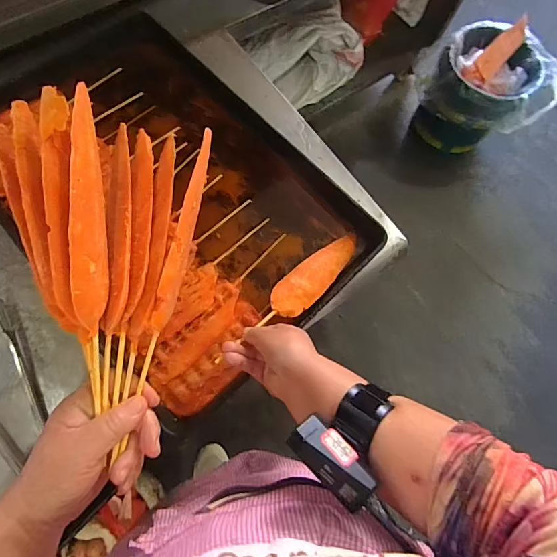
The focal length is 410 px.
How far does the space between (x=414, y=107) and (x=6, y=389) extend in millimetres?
1605

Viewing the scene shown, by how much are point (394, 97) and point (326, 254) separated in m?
1.325

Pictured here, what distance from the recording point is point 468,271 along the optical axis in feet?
4.768

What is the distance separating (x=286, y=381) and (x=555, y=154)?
1.696m

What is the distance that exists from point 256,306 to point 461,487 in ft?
1.130

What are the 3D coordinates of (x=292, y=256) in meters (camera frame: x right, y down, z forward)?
(0.021, -0.035, 0.622)

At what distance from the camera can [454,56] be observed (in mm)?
1266

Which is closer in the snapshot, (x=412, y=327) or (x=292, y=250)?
(x=292, y=250)

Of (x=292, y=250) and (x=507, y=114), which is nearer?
(x=292, y=250)

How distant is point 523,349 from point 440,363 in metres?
0.309

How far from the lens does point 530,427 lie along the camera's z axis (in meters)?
1.348

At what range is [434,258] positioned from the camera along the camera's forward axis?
1.488 m

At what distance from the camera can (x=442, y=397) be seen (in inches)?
52.73

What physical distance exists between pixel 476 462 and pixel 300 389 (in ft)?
0.495

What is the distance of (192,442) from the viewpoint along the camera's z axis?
115.4 cm

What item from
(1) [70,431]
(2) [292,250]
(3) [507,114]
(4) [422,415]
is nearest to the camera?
(1) [70,431]

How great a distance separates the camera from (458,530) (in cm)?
30.9

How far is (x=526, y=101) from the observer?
125.5 centimetres

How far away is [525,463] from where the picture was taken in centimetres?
31.0

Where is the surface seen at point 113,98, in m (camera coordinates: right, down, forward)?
(-0.288, -0.313, 0.670)

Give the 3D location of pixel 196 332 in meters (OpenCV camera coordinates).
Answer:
(-0.113, 0.072, 0.562)

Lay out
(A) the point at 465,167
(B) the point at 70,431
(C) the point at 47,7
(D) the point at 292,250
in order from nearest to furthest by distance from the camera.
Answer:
(B) the point at 70,431
(D) the point at 292,250
(C) the point at 47,7
(A) the point at 465,167

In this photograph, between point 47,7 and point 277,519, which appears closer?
point 277,519
